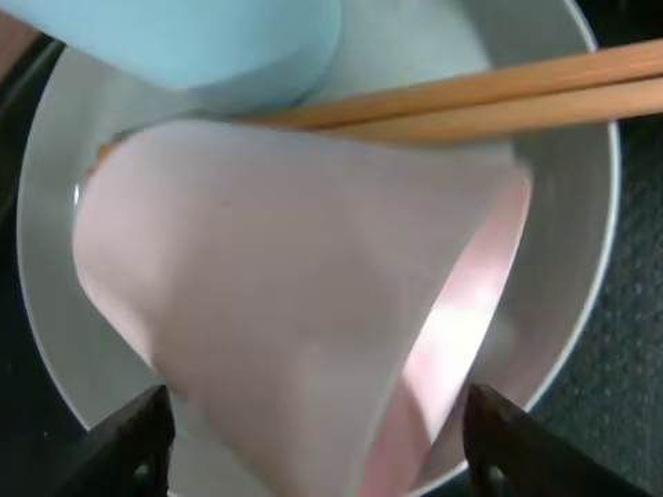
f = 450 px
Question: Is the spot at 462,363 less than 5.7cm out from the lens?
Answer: No.

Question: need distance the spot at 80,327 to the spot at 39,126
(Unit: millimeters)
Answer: Approx. 75mm.

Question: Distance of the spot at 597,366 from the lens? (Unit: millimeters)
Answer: Approx. 117mm.

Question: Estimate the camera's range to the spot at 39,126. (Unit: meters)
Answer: Approx. 0.160m.

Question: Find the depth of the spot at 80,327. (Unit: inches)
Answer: Approx. 6.2in.

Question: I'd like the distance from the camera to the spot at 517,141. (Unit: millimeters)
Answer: Approx. 123mm.

